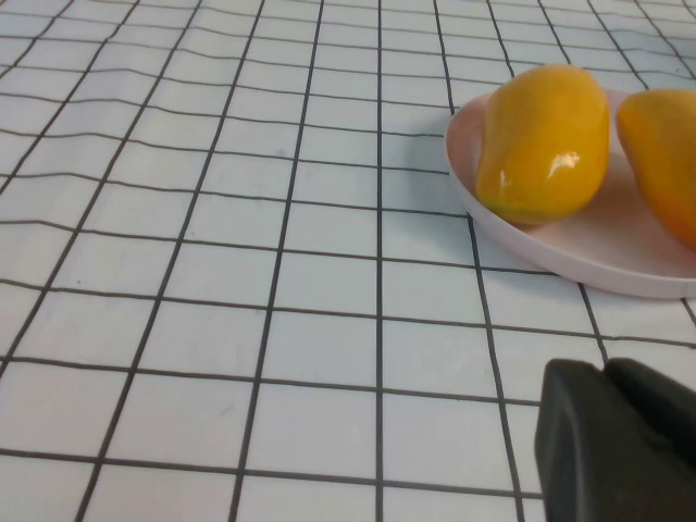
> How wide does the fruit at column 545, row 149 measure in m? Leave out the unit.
0.060
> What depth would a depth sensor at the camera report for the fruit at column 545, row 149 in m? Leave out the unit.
0.305
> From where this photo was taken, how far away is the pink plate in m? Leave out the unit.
0.337
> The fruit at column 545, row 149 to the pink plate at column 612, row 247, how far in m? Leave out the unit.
0.070
